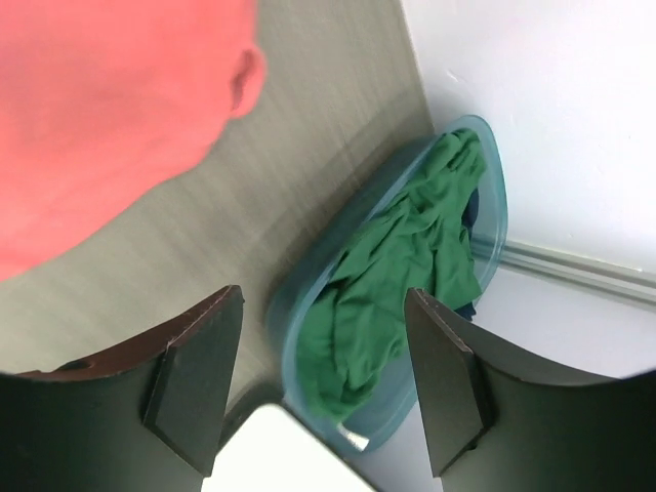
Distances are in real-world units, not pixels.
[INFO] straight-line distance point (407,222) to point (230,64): 22.0 cm.
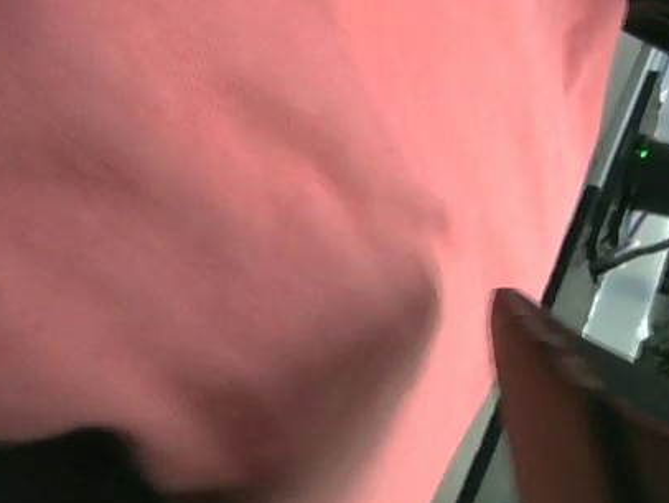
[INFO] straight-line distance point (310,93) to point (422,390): 9.2 cm.
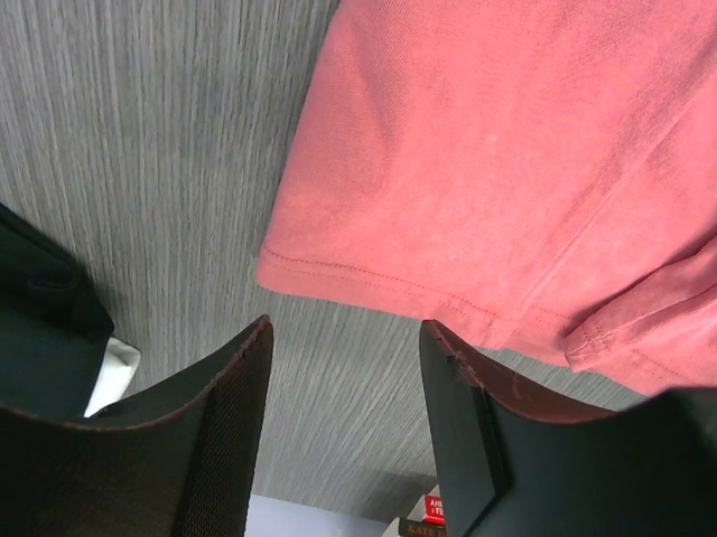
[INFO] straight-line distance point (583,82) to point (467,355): 10.9 cm.
